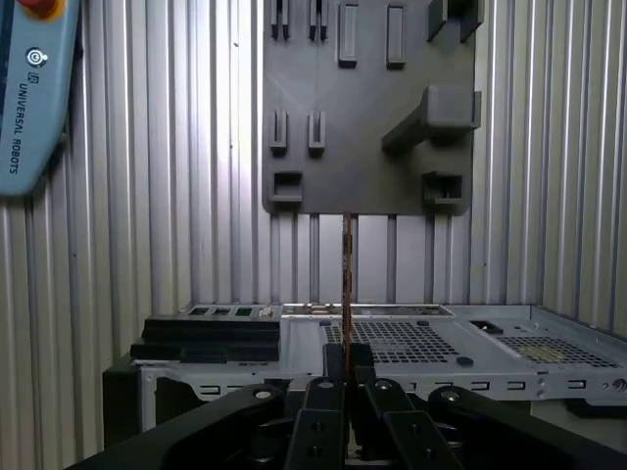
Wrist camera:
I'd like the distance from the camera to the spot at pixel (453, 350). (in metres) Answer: 0.263 metres
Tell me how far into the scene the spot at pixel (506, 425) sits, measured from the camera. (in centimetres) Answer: 9.5 centimetres
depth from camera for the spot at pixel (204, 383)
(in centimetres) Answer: 21.8 centimetres
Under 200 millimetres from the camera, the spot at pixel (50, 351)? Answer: No
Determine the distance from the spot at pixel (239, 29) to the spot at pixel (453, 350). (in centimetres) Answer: 34.2 centimetres
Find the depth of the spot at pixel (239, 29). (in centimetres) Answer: 37.2 centimetres
